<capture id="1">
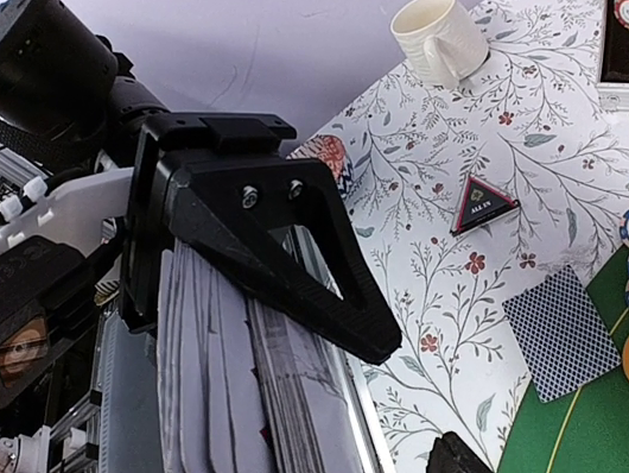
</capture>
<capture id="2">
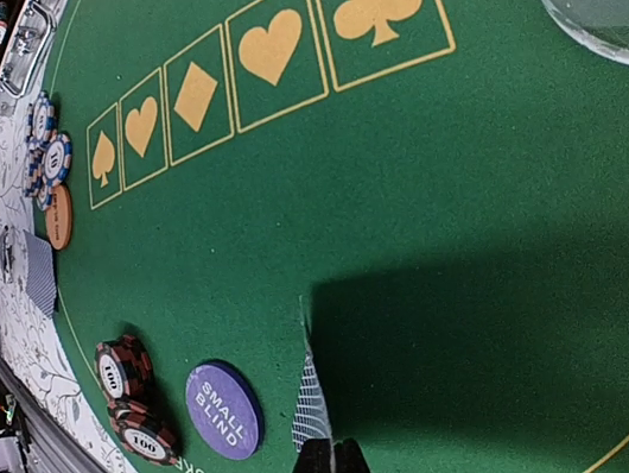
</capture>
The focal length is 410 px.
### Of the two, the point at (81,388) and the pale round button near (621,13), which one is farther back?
the point at (81,388)

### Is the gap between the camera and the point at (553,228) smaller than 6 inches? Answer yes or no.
yes

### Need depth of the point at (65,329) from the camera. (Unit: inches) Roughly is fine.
11 inches

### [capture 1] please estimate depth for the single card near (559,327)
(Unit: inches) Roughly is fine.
10 inches

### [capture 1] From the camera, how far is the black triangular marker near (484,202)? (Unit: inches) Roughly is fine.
13 inches

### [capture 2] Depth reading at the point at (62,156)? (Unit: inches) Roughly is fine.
10 inches

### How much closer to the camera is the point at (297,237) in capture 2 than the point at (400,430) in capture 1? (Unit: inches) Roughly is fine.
6 inches

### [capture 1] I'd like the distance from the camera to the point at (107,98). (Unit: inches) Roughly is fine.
6 inches

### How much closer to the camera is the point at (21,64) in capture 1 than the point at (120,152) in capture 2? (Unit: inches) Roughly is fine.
3 inches

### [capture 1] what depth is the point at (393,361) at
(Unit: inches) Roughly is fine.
13 inches

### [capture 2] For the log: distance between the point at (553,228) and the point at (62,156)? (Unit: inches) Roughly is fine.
12 inches

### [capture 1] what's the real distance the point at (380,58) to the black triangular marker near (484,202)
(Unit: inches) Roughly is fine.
15 inches

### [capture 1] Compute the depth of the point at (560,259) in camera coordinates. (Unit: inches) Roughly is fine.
11 inches

